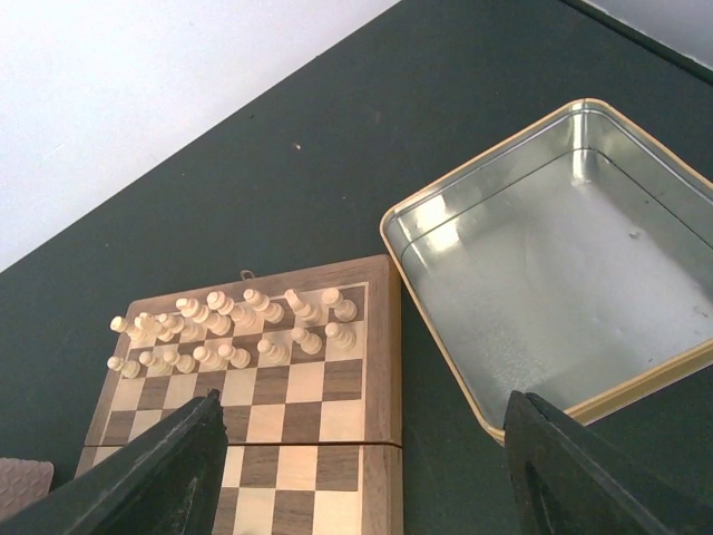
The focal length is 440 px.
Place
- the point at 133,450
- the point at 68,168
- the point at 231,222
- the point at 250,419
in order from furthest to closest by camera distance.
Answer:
the point at 68,168 > the point at 231,222 > the point at 250,419 > the point at 133,450

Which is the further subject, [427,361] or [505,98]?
[505,98]

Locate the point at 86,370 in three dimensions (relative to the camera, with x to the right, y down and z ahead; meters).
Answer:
(-0.289, 0.111, 0.470)

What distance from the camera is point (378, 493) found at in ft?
0.881

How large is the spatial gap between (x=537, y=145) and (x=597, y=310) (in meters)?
0.131

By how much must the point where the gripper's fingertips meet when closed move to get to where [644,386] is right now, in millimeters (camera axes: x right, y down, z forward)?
(157, 31, 140)

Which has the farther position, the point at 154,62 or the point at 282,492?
the point at 154,62

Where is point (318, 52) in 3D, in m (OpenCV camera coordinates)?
(-0.047, -0.300, 0.602)

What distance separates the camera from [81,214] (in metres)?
0.667

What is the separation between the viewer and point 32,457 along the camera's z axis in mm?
440

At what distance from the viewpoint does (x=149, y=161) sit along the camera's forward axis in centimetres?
63.7

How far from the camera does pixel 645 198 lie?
0.308 meters

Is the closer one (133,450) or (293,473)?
(133,450)

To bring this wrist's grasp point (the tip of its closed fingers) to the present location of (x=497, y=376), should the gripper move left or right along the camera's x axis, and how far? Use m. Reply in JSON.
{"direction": "right", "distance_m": 0.096}

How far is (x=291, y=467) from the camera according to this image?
11.76 inches

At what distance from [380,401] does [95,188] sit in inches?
22.46

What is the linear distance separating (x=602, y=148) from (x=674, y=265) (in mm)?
102

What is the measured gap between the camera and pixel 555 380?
0.280 metres

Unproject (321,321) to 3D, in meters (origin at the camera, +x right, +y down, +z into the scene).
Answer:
(-0.024, 0.042, 0.346)

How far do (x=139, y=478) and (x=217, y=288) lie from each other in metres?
0.366

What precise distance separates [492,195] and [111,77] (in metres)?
0.488

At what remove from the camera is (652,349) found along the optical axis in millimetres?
267

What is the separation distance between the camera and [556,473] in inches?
2.81

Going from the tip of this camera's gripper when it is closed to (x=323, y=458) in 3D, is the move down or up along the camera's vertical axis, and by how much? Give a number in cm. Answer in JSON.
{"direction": "down", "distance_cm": 9.5}

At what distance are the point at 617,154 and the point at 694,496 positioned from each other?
221 millimetres

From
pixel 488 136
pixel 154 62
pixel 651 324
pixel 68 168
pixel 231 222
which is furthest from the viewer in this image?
pixel 68 168

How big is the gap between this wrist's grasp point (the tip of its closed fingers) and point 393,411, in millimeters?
213
